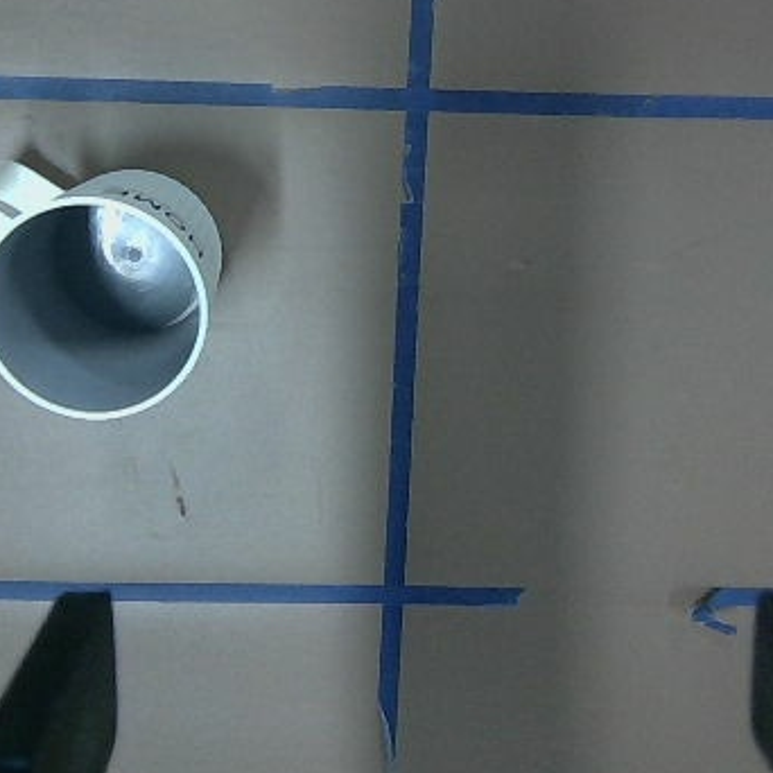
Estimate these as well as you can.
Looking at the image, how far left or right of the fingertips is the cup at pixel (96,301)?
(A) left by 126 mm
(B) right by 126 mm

(A)

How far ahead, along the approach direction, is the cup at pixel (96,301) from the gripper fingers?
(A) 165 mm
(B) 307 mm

(B)

